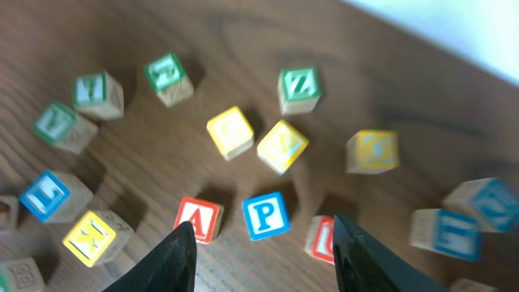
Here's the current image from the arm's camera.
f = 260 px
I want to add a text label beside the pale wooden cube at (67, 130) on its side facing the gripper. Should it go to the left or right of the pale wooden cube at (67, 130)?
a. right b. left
a. right
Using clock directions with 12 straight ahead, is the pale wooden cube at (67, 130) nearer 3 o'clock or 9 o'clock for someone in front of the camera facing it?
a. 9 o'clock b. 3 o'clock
b. 3 o'clock
